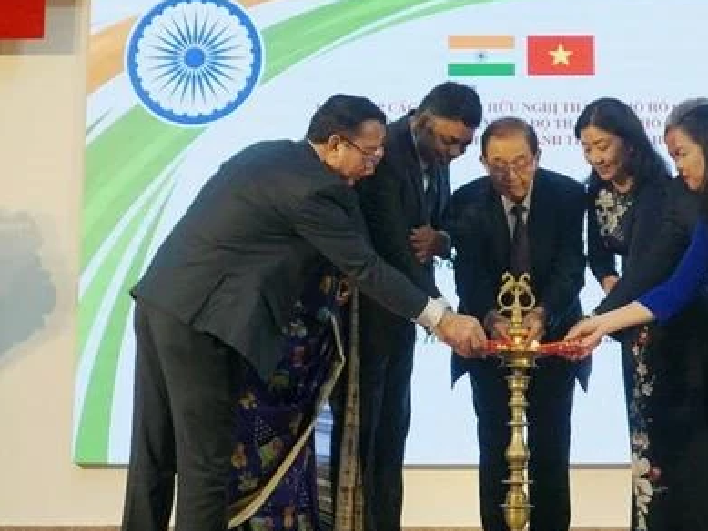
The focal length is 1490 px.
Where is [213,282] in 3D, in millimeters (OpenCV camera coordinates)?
(-330, 40, 3541)

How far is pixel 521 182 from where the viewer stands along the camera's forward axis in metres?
4.09

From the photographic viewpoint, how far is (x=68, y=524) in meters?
5.88

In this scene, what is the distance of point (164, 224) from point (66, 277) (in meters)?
0.46

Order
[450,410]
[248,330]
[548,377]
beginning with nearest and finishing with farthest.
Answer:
1. [248,330]
2. [548,377]
3. [450,410]

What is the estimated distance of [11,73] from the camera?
6.09m

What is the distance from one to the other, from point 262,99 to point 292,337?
2.32 metres

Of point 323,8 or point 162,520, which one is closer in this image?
point 162,520

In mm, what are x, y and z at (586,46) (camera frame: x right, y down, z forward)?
(925, -871, 5869)

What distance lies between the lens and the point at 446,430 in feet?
18.9

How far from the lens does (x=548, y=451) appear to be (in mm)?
4153

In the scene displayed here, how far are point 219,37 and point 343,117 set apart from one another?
8.09 ft

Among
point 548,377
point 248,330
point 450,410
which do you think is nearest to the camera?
point 248,330

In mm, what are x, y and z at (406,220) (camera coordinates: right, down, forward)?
(144, -122, 4074)

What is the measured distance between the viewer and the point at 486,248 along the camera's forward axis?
4.20 m

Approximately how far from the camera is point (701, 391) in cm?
387

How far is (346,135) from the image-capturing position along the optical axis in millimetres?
3648

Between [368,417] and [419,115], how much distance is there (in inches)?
32.7

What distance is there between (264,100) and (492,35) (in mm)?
944

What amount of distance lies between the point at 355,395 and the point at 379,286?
55cm

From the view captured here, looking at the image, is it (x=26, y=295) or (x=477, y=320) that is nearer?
(x=477, y=320)

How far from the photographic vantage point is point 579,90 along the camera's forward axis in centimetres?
585

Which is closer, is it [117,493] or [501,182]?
[501,182]
